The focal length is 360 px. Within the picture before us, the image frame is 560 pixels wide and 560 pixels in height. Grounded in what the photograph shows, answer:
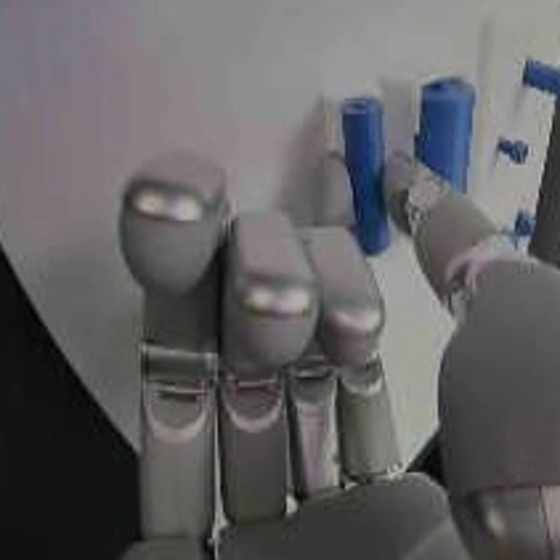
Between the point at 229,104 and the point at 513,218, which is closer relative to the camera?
the point at 229,104

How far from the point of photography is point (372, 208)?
136 mm

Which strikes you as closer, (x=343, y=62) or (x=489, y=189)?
(x=343, y=62)

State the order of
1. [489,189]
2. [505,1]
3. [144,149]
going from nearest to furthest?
[144,149] < [505,1] < [489,189]

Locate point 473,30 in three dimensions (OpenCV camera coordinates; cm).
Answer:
(9.4, -10.7, 14.8)

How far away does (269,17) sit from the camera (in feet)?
0.34

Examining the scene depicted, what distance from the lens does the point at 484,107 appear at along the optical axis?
0.575 feet

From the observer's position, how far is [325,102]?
0.413ft

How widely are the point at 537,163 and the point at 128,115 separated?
13.06 inches

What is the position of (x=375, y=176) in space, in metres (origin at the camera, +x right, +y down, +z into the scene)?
(0.035, -0.032, 0.129)

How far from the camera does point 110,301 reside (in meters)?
0.11

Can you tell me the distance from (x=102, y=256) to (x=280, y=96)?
0.229 ft

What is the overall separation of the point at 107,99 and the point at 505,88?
8.62 inches

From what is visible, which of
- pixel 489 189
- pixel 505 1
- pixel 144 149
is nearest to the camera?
pixel 144 149

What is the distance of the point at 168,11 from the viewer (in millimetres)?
88

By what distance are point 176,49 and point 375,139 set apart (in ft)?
0.23

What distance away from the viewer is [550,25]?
18.8cm

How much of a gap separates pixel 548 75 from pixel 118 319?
0.823 feet

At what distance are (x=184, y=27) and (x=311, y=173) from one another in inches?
2.54

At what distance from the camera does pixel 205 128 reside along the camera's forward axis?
0.11 metres

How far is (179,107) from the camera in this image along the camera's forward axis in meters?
0.10

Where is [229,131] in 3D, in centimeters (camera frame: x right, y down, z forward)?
(-1.7, -3.8, 11.3)
